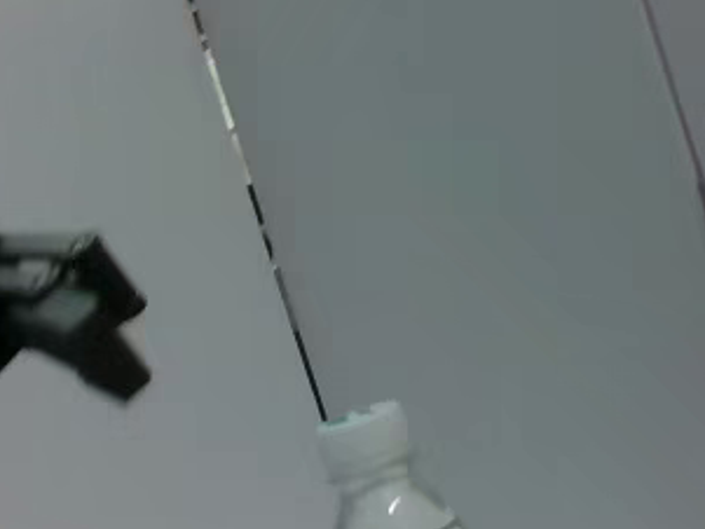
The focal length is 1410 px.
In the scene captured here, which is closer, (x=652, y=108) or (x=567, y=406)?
(x=652, y=108)

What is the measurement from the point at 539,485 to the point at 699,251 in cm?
21.2

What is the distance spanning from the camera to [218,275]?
969 mm

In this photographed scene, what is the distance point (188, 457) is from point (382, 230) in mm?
207

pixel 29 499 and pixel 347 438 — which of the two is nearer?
pixel 347 438

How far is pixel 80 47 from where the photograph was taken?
94.0cm

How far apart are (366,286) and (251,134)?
0.476ft

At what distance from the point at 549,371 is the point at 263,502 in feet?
0.886

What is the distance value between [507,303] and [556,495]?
11.3 centimetres

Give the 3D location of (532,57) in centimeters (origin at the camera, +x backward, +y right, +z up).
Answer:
(-71.6, 9.2, 10.6)

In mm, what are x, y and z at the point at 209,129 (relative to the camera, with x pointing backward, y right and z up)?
(-977, -98, 93)

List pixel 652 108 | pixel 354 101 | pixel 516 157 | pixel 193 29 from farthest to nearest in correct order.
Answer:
pixel 193 29
pixel 354 101
pixel 516 157
pixel 652 108

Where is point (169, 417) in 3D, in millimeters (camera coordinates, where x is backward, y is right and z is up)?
(-941, -119, -100)

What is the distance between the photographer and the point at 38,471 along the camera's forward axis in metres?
0.898

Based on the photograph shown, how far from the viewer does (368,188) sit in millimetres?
871

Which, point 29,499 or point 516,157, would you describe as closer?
point 516,157

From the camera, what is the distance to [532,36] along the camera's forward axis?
71.2 cm

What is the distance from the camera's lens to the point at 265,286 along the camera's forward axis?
0.984 metres

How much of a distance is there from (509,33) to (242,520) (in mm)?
401

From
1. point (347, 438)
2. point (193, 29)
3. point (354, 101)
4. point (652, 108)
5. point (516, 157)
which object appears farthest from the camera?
point (193, 29)

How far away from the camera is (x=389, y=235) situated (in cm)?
86.7

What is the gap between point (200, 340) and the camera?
0.957 m

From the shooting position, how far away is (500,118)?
2.461 ft
